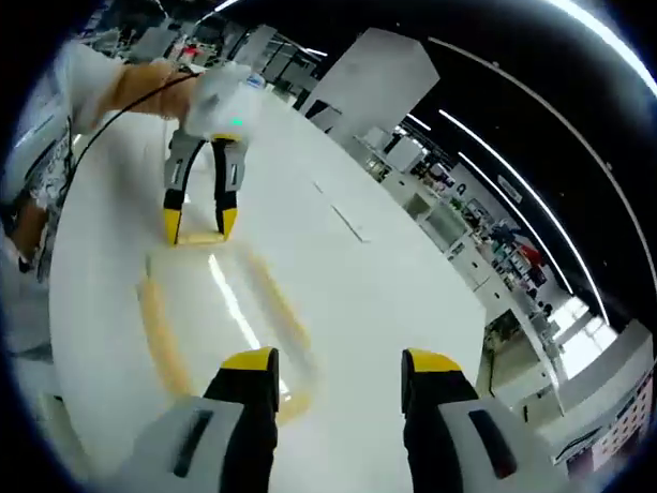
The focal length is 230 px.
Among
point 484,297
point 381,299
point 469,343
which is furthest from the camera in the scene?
point 484,297

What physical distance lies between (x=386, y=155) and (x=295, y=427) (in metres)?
2.95

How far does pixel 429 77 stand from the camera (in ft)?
8.78

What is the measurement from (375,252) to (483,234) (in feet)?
16.02

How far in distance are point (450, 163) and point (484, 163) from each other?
834mm

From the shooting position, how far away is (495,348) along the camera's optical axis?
2.36m

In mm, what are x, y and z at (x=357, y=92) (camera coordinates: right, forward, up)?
(380, 2683, 2213)

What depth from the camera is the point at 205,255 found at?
0.804 ft

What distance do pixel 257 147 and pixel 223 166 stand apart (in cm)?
38.6

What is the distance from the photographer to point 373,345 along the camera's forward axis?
30.3 centimetres

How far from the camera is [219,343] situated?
0.19m

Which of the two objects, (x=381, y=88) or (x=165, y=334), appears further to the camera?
(x=381, y=88)

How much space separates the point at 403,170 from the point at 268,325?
266.4 centimetres

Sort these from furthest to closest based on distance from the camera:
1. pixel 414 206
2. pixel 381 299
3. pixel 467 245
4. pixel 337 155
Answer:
pixel 414 206 > pixel 467 245 > pixel 337 155 > pixel 381 299

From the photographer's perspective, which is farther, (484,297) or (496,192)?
(496,192)

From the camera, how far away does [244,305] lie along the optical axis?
0.767 feet

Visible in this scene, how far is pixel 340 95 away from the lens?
285.7 cm

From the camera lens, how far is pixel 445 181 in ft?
14.66

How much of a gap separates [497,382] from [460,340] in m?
2.43

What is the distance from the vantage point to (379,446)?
0.594 feet

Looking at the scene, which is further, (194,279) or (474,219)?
(474,219)

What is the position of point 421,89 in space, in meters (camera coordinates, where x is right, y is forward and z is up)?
(1.504, 2.871, 2.651)

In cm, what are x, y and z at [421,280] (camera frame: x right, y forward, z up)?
(25.4, 57.7, -9.2)
